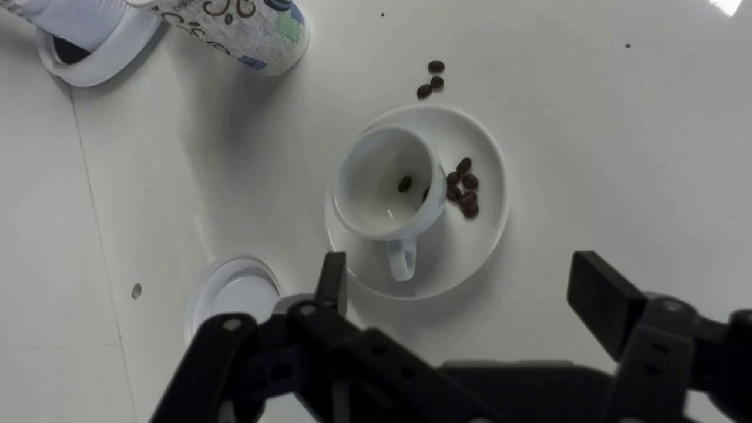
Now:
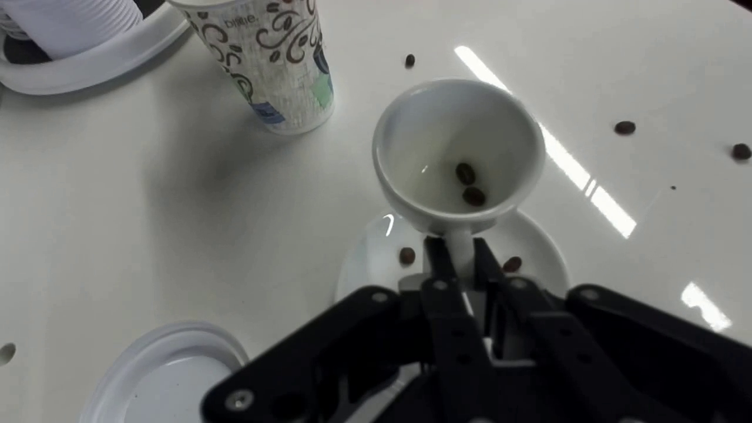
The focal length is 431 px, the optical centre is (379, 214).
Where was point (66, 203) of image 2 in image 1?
[139, 173]
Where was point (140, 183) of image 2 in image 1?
[182, 145]
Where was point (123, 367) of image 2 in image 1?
[201, 290]
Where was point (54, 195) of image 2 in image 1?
[129, 168]
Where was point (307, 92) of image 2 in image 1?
[274, 35]
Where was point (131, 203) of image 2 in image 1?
[181, 163]
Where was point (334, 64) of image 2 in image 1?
out of view
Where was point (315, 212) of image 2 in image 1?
[311, 143]
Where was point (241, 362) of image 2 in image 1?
[275, 275]
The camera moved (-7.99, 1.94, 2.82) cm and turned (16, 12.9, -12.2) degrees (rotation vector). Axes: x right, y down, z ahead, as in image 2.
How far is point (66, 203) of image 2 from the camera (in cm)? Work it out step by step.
Match in image 1: (139, 173)
Lens distortion: small
With the camera's turn undone = (139, 173) rotated by (-16, -12.9, 12.2) degrees = (-3, 227)
Disparity in x = -3 - 66 = -69 px
Pixels from centre = -3 - 379 = -382 px
Depth = (focal length × move right - pixels from centre × move ahead) / disparity = (431 × (-7.99) - (-382) × 2.82) / (-69) = (-3443.69 - (-1077.24)) / (-69) = -2366.45 / (-69) = 34.3 cm
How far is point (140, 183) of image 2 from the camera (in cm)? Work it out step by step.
Match in image 1: (182, 145)
Lens distortion: small
With the camera's turn undone = (182, 145) rotated by (-16, -12.9, 12.2) degrees = (64, 208)
Disparity in x = 64 - 140 = -76 px
Pixels from centre = 64 - 379 = -315 px
Depth = (focal length × move right - pixels from centre × move ahead) / disparity = (431 × (-7.99) - (-315) × 2.82) / (-76) = (-3443.69 - (-888.3)) / (-76) = -2555.39 / (-76) = 33.6 cm
